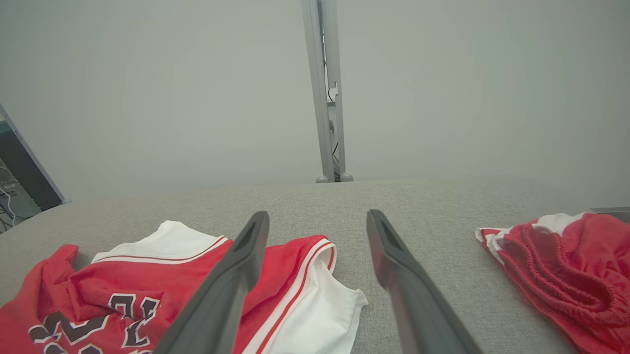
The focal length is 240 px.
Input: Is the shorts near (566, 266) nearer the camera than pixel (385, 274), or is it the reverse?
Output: That would be pixel (385, 274).
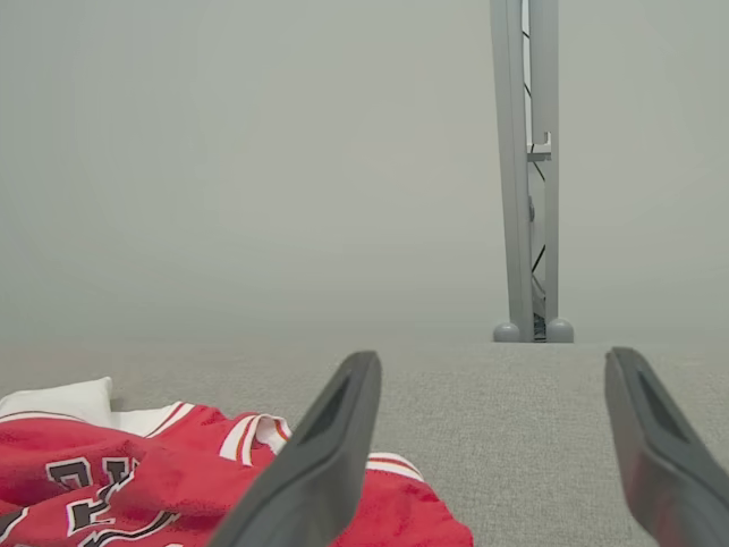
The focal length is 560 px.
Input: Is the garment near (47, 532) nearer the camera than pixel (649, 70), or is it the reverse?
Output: That would be the garment near (47, 532).
